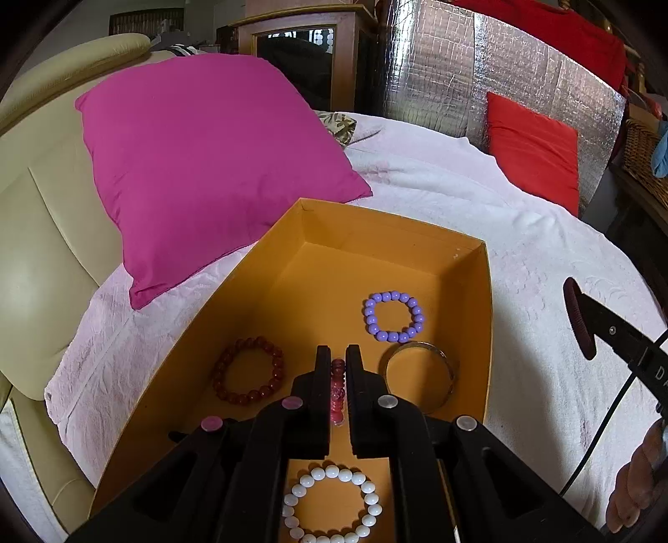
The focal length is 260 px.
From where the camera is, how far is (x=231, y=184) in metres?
0.248

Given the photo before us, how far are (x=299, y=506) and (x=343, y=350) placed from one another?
129 millimetres

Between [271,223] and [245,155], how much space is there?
0.298ft

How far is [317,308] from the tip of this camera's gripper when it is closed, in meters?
0.110

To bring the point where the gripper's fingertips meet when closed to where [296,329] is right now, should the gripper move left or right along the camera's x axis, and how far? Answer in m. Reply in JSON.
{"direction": "left", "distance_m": 0.032}

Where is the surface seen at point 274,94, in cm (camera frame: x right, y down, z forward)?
(-8.9, -29.4, 30.5)

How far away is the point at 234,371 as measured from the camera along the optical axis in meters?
0.194

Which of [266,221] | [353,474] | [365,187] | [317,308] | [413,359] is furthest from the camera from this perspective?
[365,187]

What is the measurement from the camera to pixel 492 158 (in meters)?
0.504

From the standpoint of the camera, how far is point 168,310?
0.240m

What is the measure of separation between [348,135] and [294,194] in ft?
0.781

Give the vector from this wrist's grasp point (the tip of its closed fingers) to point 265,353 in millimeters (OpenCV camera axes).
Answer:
(-57, 21, 76)

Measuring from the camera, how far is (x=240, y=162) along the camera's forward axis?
25.5 cm

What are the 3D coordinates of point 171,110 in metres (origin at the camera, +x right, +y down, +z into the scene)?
(-0.191, -0.208, 0.204)

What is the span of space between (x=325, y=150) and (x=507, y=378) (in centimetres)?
37.5

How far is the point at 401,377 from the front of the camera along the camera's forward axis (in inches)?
7.49

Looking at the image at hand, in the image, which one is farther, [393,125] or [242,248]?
[393,125]

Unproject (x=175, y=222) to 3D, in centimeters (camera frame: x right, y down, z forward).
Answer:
(-16.0, -6.6, 22.0)

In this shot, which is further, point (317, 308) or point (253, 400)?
point (317, 308)

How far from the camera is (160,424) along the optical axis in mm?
135

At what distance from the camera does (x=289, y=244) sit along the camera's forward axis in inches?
10.55

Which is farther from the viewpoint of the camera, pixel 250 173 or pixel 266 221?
pixel 266 221

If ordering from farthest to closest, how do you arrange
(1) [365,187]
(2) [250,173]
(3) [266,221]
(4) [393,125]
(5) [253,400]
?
(4) [393,125] → (1) [365,187] → (3) [266,221] → (2) [250,173] → (5) [253,400]

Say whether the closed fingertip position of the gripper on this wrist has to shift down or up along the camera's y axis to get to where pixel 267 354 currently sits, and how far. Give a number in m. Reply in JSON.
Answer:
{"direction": "down", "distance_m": 0.022}

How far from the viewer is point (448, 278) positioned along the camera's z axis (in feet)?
0.857

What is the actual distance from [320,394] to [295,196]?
0.277m

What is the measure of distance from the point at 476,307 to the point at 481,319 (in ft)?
0.084
